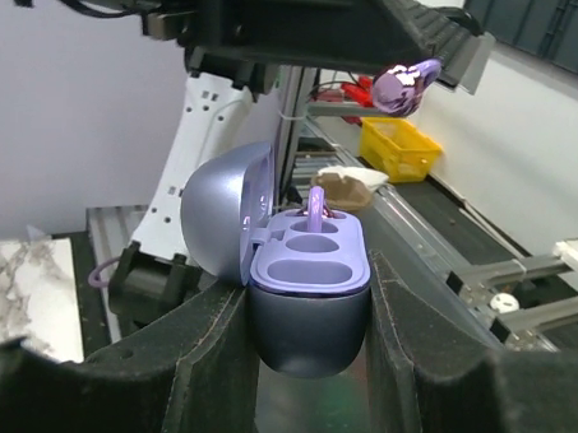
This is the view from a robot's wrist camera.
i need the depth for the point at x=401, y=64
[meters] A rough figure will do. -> 0.18 meters.
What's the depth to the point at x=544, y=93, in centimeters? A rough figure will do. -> 230 centimeters.
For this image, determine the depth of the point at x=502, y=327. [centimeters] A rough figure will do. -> 71 centimeters.
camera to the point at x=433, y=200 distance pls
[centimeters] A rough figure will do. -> 284 centimeters.
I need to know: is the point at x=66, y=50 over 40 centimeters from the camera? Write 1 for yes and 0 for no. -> 1
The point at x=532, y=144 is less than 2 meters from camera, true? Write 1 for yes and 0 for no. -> 0
